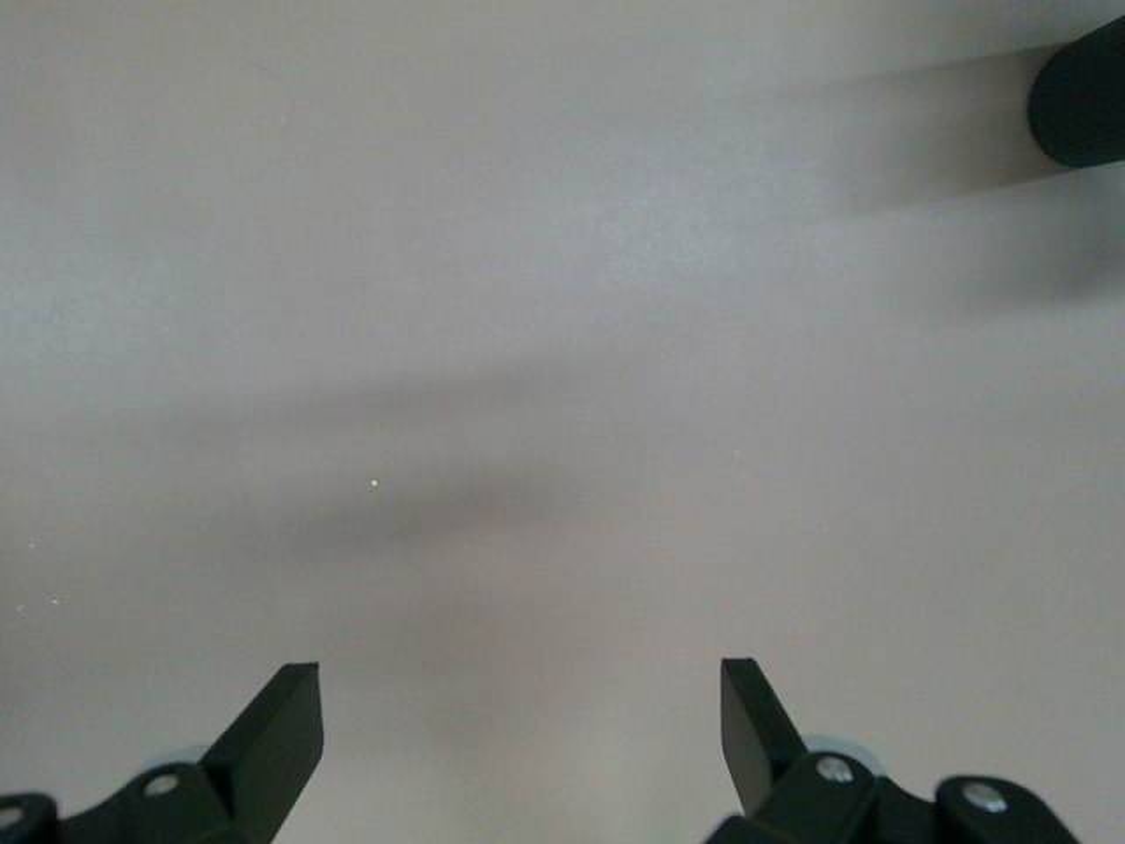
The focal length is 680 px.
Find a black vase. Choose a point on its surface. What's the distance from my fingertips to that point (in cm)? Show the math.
Where the fingertips would meet: pixel (522, 672), depth: about 16.4 cm
Black vase: pixel (1076, 106), depth: about 48.5 cm
Forward = object depth - fingertip depth = 48.5 - 16.4 = 32.1 cm
Right of the fingertips: about 37.7 cm
Down from the fingertips: about -28.9 cm
Distance = sqrt(forward^2 + right^2 + down^2) = sqrt(32.1^2 + 37.7^2 + (-28.9)^2) = 57.3 cm
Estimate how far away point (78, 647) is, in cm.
61.6
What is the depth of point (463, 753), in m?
0.633
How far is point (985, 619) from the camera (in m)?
0.607
